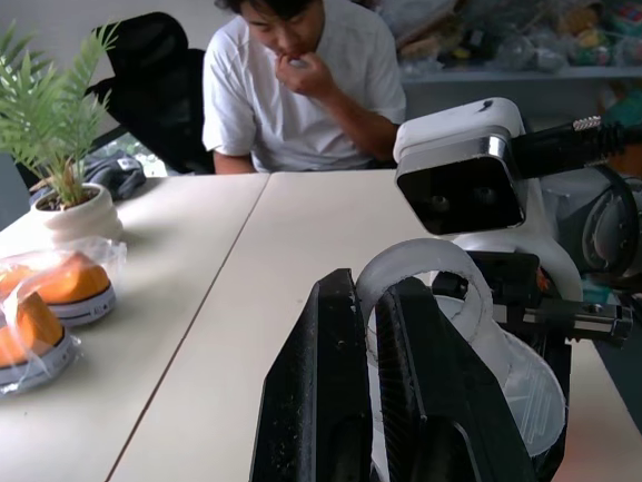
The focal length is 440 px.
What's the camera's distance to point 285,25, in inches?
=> 32.4 inches
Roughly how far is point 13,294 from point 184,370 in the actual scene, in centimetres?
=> 15.7 centimetres
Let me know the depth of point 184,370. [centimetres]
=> 39.0 centimetres
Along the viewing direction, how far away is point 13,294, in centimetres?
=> 36.8 centimetres
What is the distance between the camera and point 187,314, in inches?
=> 18.0 inches
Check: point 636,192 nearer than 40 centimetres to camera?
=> yes
